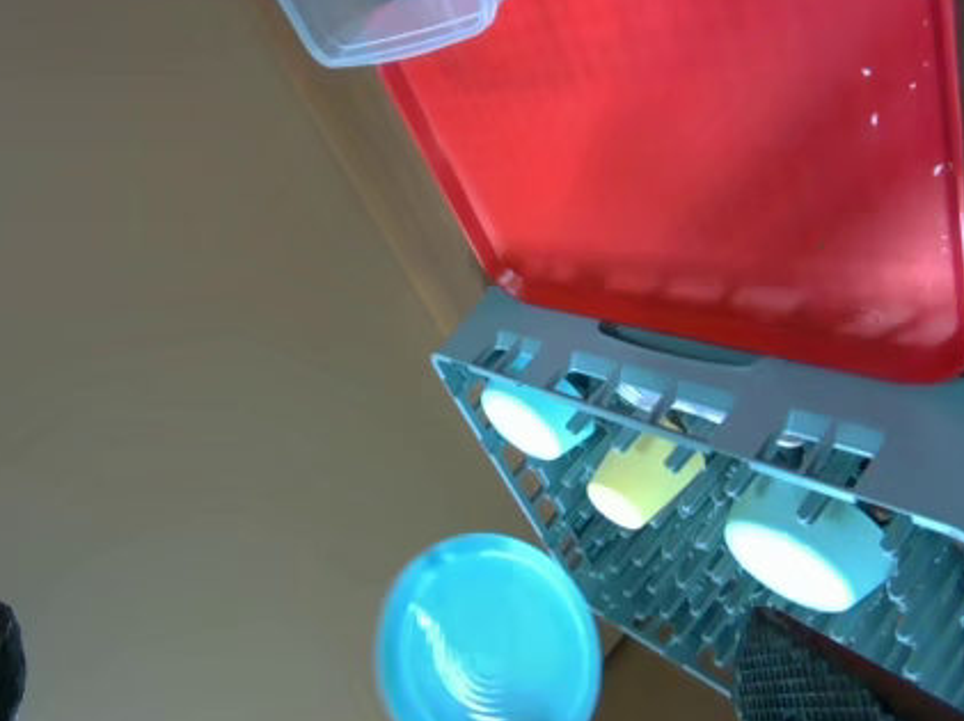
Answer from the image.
**Question:** Q: lateral offset of the red tray at (688, 127) from the end effector's fingertips. Answer in cm.
**Answer:** 18.6 cm right.

**Question:** How far off is the red tray at (688, 127) from whoever took this picture? Answer in cm.
**Answer:** 45.1 cm.

**Question:** Up-down offset from the TCP line to the red tray at (688, 127), per the wrist camera? Answer in cm.
**Answer:** 1.7 cm up.

